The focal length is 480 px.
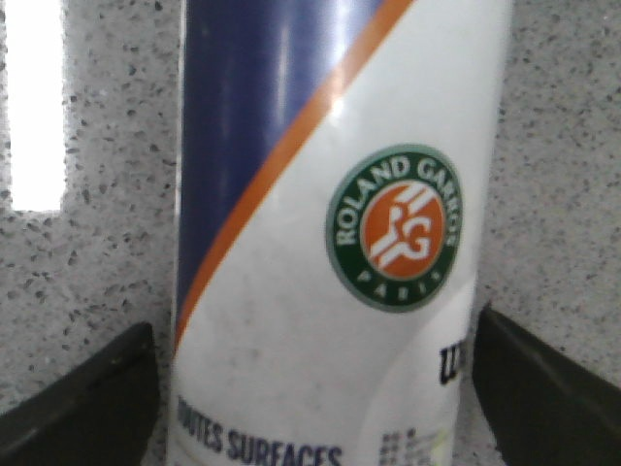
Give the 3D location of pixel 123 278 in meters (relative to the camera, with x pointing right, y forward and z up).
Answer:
(-0.055, 0.145, -0.017)

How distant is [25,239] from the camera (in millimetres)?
135

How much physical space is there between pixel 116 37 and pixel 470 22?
98 mm

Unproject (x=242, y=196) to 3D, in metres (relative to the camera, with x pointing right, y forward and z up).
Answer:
(-0.011, 0.079, 0.004)

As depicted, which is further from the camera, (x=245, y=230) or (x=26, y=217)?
(x=26, y=217)

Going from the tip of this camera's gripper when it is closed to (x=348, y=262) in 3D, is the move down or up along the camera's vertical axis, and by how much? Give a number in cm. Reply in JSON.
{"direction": "up", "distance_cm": 2.5}

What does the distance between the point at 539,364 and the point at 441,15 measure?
63 mm

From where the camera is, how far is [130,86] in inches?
5.38

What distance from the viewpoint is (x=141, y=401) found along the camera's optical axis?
0.338 ft

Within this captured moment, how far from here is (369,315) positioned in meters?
0.08

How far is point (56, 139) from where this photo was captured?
13.3 cm

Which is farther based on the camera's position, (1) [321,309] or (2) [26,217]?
(2) [26,217]

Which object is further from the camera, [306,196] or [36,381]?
[36,381]

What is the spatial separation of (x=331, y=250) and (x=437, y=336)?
0.03 m

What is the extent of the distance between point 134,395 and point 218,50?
7.1cm

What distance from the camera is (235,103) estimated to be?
0.08m

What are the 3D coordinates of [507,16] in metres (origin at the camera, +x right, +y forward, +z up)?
(0.036, 0.088, 0.037)

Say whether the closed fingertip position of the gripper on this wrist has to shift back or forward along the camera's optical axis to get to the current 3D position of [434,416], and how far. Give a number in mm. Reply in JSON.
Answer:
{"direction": "back", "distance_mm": 24}

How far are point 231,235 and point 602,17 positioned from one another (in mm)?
178

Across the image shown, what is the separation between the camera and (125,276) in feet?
0.47

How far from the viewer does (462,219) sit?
0.286ft

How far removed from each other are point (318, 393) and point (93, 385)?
0.130 feet

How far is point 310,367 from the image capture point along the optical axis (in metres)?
0.08

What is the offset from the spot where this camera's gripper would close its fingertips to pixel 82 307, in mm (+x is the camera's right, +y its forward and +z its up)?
(-69, 26, 7)

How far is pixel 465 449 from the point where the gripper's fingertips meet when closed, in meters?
0.12
